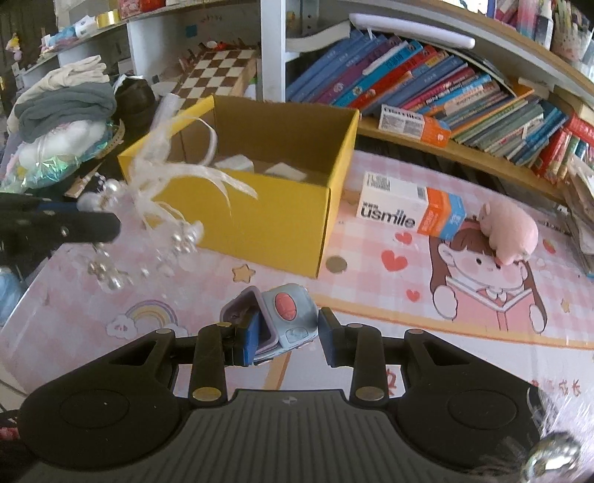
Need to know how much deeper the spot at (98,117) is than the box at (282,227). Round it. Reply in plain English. That's about 14 cm.
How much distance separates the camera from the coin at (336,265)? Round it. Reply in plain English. 32 cm.
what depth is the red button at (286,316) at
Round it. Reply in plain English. Roughly 14 cm.
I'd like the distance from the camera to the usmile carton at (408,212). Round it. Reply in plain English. Estimated at 34 cm.
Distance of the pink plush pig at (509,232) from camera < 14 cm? no
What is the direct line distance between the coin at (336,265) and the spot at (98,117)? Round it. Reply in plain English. The distance is about 51 cm.
